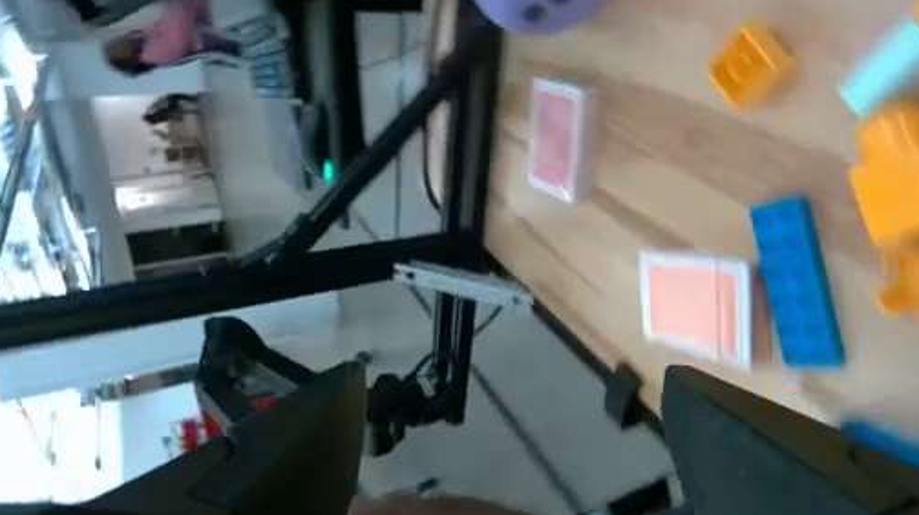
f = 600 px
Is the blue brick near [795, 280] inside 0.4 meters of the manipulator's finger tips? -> Yes.
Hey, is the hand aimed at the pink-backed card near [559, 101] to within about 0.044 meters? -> No.
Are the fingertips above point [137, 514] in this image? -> Yes.
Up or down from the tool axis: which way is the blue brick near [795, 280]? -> For pointing at the blue brick near [795, 280], the required vertical shift in the end effector's frame is down.
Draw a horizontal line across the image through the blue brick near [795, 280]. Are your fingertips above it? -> No.
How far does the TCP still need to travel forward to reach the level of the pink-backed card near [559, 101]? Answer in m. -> To be level with the pink-backed card near [559, 101], the gripper must still advance 0.410 meters.
